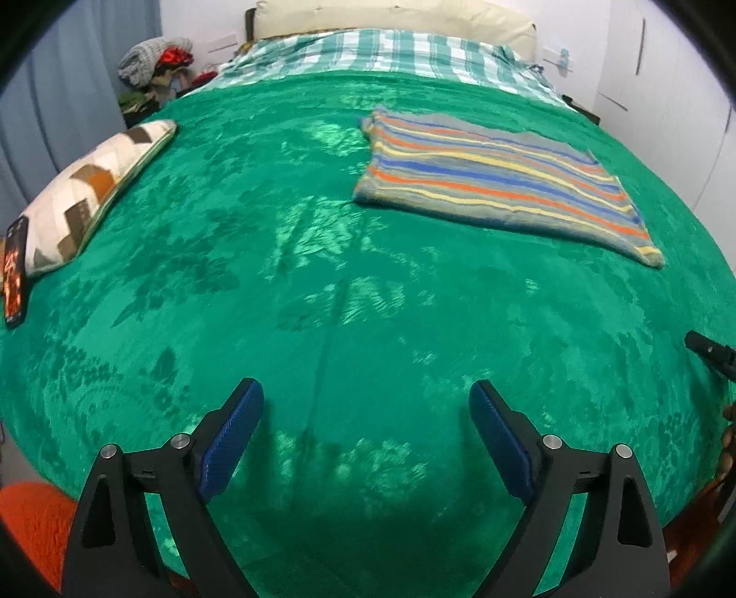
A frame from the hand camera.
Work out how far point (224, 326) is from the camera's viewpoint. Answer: Around 152 millimeters.
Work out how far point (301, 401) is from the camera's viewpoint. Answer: Around 129 millimeters.
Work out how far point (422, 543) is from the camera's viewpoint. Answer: Around 92 millimeters.
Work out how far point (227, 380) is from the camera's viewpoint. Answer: Around 134 millimeters.
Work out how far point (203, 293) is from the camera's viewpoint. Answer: Around 167 millimeters.
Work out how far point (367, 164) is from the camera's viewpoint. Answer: Around 265 millimeters.
